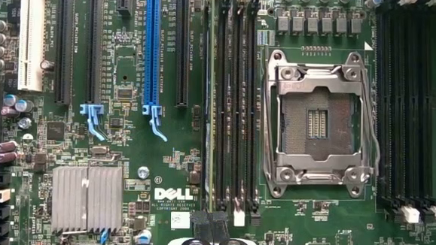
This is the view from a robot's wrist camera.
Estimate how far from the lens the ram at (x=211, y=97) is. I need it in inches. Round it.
roughly 7 inches
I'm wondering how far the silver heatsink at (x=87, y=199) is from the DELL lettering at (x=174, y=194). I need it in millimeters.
roughly 59 millimeters
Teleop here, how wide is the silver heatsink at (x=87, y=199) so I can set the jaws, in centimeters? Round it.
roughly 5 centimeters
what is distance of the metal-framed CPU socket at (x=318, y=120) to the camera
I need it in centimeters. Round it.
roughly 21 centimeters
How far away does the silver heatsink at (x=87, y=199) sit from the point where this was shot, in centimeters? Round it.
roughly 20 centimeters
